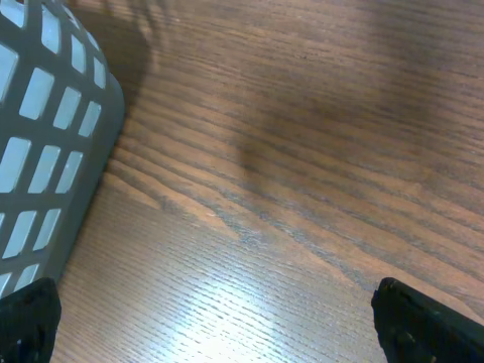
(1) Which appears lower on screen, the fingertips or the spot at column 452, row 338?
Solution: The spot at column 452, row 338
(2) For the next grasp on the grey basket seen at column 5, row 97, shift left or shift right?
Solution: Left
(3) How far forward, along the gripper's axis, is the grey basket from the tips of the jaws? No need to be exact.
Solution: 6 centimeters
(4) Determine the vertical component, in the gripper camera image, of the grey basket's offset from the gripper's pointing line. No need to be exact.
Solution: 5 centimeters up
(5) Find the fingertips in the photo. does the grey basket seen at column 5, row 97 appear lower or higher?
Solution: Higher
